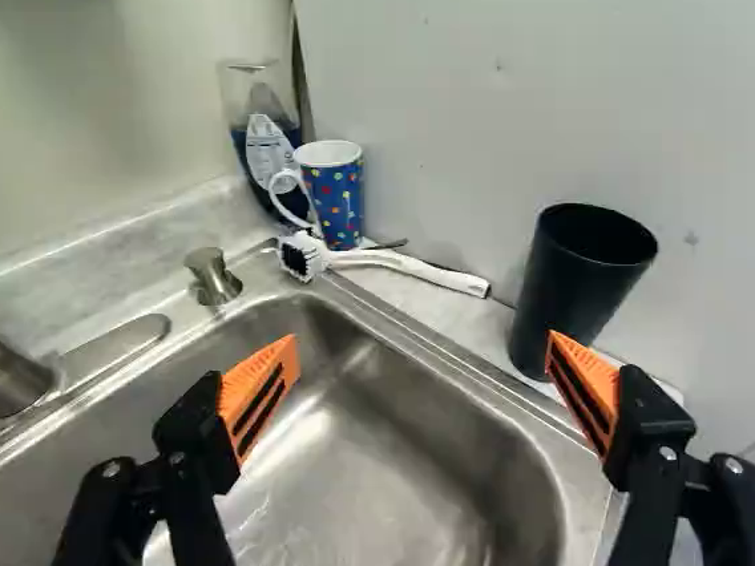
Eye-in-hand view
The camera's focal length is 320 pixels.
The longest visible dimension of the dark cup at (x=560, y=304) is 173 millimetres.
The estimated width of the dark cup at (x=560, y=304) is 81 millimetres.
A string stretched from the dark cup at (x=560, y=304) to the sink at (x=382, y=449) would measure 348 millimetres.
From the viewpoint of this photo, the sink at (x=382, y=449) is 456 millimetres away.
